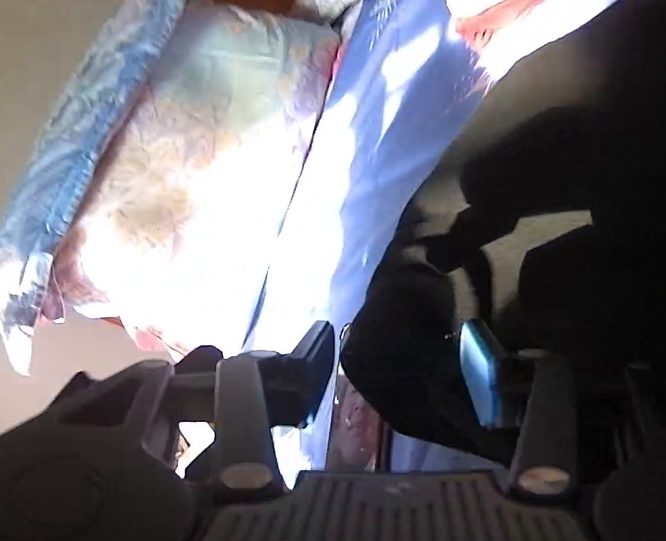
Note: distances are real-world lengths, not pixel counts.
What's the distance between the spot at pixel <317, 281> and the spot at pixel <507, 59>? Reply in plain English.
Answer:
The distance is about 33.3 cm.
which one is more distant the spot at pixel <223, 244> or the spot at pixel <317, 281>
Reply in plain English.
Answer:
Looks like the spot at pixel <223, 244>.
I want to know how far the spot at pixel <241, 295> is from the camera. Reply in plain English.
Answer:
Close to 73.9 cm.
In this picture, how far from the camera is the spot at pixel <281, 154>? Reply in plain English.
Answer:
That's 78.6 cm.
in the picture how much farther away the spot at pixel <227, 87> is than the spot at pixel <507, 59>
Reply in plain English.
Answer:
It's 42.9 cm deeper.
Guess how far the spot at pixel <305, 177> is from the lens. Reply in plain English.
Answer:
Around 76.5 cm.
